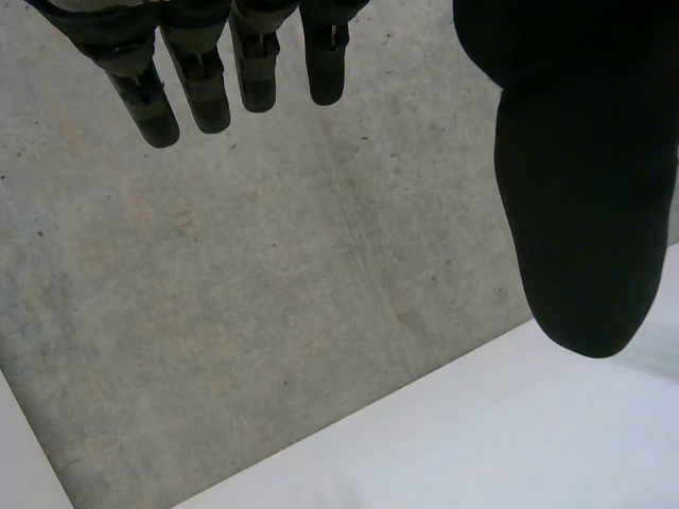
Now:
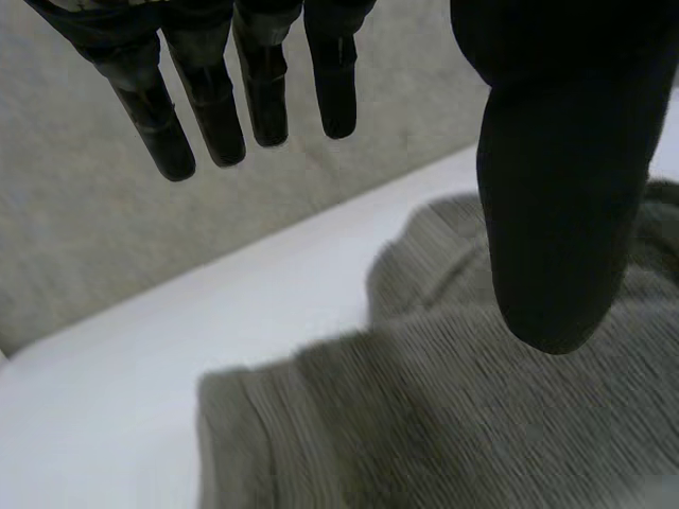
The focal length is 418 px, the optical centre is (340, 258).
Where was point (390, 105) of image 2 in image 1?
[484, 263]
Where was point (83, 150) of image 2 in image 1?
[187, 333]
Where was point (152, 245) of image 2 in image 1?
[246, 423]
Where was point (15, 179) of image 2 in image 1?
[125, 365]
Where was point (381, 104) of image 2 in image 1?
[474, 263]
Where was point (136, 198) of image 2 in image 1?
[233, 376]
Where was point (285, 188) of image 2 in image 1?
[379, 356]
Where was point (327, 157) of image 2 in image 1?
[421, 321]
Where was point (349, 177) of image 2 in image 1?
[445, 340]
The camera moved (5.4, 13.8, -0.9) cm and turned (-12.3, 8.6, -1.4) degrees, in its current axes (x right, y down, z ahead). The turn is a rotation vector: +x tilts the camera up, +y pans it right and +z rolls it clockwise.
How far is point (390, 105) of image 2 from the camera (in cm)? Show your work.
Match in image 1: (484, 263)
Lens distortion: small
Without the rotation = (484, 263) rotated by (12.3, -8.6, 1.4) degrees = (420, 176)
Disparity in y = 176 - 105 = 71 px
Pixels from centre = 176 - 258 = -82 px
Depth = (focal length × move down - pixels from centre × move ahead) / disparity = (418 × 13.8 - (-82) × (-0.9)) / 71 = (5768.4 - 73.8) / 71 = 5694.6 / 71 = 80.2 cm
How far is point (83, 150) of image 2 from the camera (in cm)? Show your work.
Match in image 1: (187, 333)
Lens distortion: small
Without the rotation = (187, 333) rotated by (12.3, -8.6, 1.4) degrees = (113, 240)
Disparity in y = 240 - 150 = 90 px
Pixels from centre = 240 - 258 = -18 px
Depth = (focal length × move down - pixels from centre × move ahead) / disparity = (418 × 13.8 - (-18) × (-0.9)) / 90 = (5768.4 - 16.2) / 90 = 5752.2 / 90 = 63.9 cm
